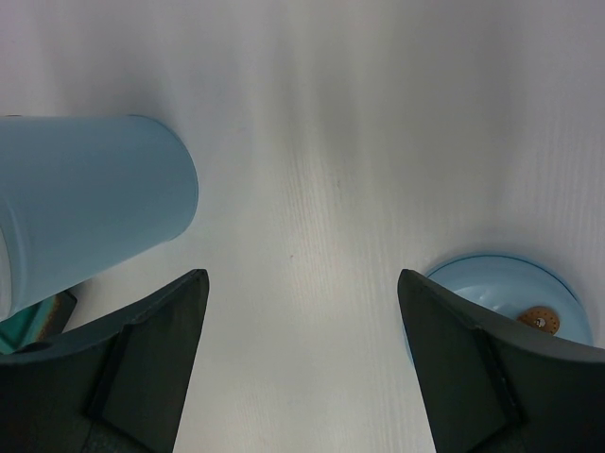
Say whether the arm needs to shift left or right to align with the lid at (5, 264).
left
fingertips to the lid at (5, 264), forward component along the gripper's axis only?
1.2 centimetres
